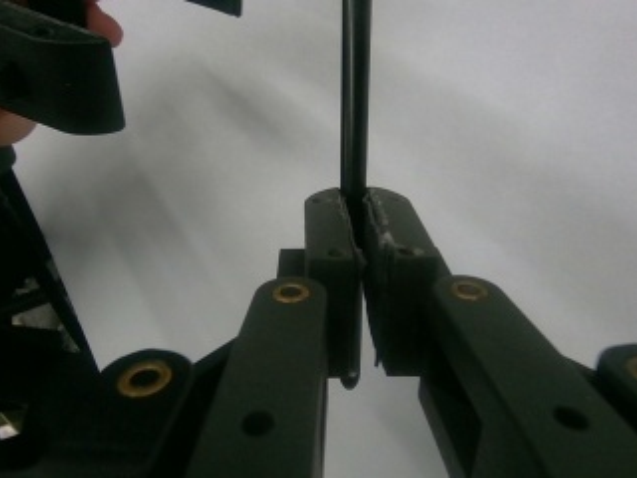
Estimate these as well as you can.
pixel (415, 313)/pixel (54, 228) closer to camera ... Pixel (415, 313).
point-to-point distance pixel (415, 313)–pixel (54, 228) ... 29 cm.
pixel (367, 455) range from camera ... 15 cm.
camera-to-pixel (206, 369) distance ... 7 cm.
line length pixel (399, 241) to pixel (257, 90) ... 18 cm.
